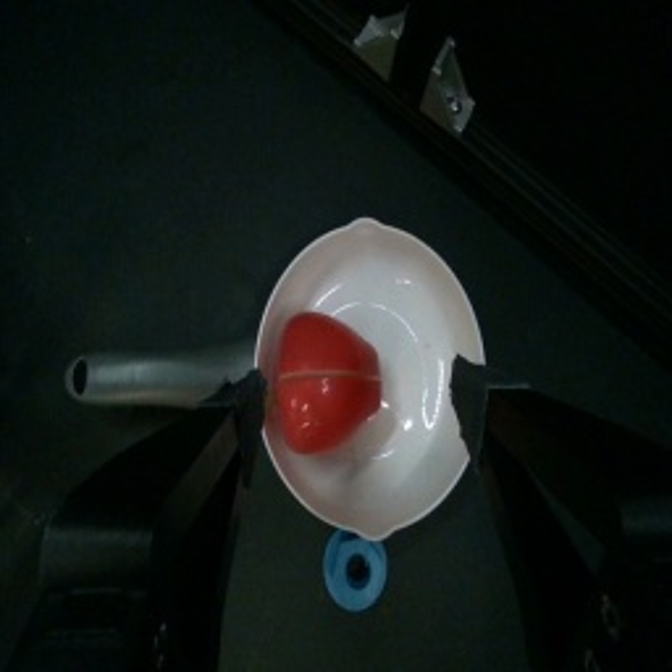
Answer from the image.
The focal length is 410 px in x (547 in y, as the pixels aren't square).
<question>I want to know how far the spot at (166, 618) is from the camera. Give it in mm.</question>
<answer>The spot at (166, 618) sits about 76mm away.</answer>
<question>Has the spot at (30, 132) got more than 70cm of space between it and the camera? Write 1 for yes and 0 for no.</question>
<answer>0</answer>
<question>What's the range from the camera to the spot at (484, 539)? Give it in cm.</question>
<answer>About 37.6cm.</answer>
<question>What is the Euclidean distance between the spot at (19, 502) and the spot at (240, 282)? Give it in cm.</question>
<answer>My estimate is 24.8cm.</answer>
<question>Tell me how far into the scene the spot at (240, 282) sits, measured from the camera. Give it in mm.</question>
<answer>It's roughly 407mm from the lens.</answer>
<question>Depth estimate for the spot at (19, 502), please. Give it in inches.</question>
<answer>It's about 14.5in away.</answer>
